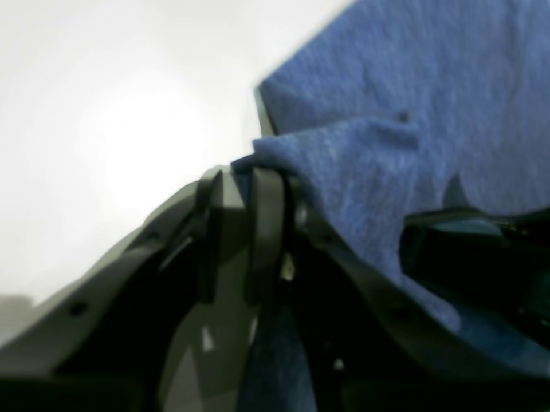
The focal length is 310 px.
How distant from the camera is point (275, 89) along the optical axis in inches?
5.41

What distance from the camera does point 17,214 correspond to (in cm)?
9.4

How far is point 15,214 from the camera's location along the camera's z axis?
0.308 feet

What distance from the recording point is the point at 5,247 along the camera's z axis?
9.3 cm
